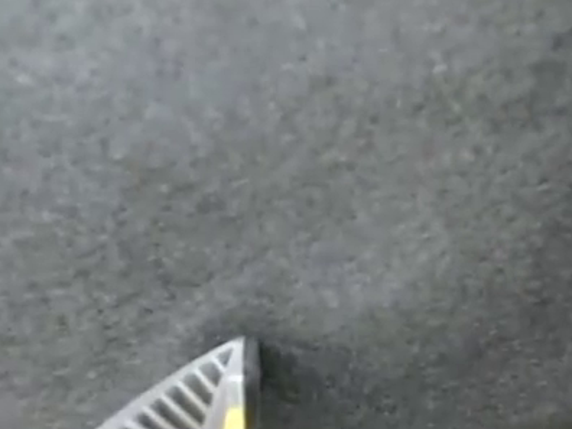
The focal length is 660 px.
The distance from the camera to point <338, 158> comes out to 13.4 centimeters.
Along the camera's viewing axis, point <435, 412> is 14.5 centimeters out.
The actual distance between point <402, 380> and point <119, 314> is close to 6.4 centimeters.
The z-distance from the camera to point <9, 249> is 14.0 centimeters.
Point <201, 272> sits 14.1 centimeters from the camera.
Looking through the camera, point <119, 314> is about 14.4 centimeters away.
The distance from the camera to point <402, 380> is 14.4 centimeters.
The camera depth at point <143, 246> is 13.9 centimeters.
